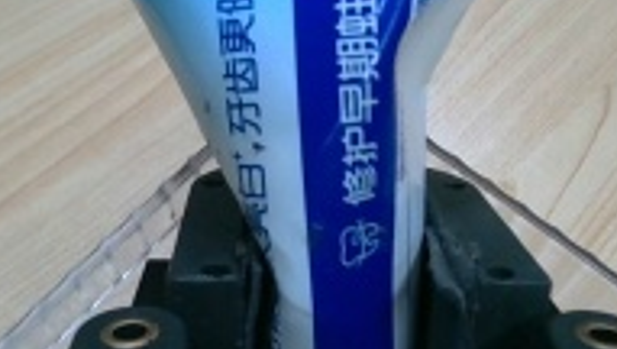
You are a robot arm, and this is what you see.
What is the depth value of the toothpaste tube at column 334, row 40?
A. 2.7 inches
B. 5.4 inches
A. 2.7 inches
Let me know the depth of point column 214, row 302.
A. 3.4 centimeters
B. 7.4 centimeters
B. 7.4 centimeters
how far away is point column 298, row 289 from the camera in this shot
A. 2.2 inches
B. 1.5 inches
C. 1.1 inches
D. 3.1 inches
D. 3.1 inches
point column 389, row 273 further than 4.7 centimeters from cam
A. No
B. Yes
B. Yes
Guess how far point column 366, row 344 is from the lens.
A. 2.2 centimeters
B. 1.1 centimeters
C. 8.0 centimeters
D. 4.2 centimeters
C. 8.0 centimeters
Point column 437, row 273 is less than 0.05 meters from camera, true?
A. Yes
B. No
B. No
